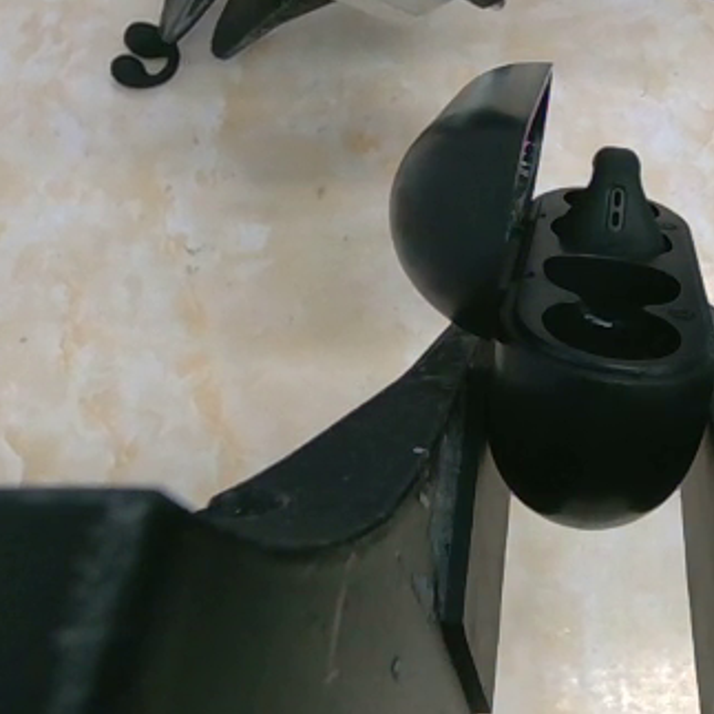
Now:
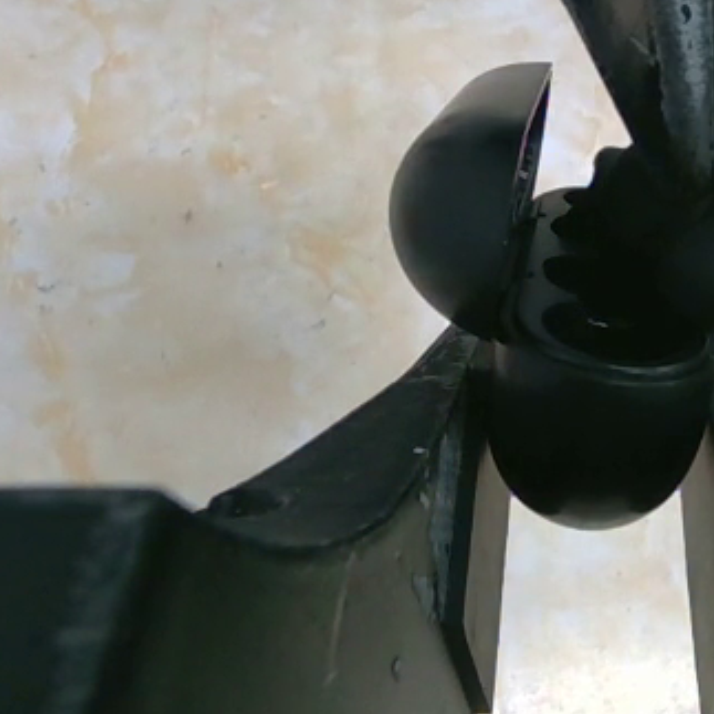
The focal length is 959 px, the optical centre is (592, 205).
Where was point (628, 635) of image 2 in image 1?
hidden
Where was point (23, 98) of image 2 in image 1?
[182, 75]
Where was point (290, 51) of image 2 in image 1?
[422, 37]
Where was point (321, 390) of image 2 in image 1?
hidden
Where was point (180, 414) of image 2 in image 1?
[303, 374]
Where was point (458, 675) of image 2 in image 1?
on the gripper
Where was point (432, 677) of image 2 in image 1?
on the gripper
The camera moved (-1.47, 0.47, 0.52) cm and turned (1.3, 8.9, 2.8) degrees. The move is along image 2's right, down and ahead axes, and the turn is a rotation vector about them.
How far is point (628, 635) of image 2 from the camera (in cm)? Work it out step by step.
Match in image 1: hidden, so can't triangulate
Depth by eye ≈ 30.7 cm
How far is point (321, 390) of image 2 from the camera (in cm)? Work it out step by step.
Match in image 1: hidden, so can't triangulate
Depth by eye ≈ 32.0 cm
